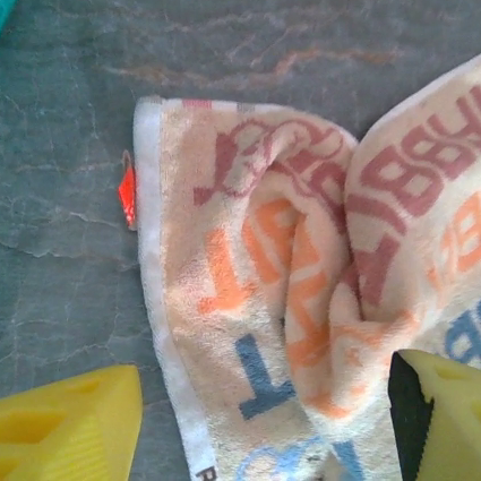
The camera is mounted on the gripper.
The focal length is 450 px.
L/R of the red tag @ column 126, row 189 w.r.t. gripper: left
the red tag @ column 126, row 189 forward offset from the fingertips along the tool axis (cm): 14.0
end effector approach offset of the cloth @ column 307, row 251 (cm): 13.2
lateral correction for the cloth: right
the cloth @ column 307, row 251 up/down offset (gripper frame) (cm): down by 4.9
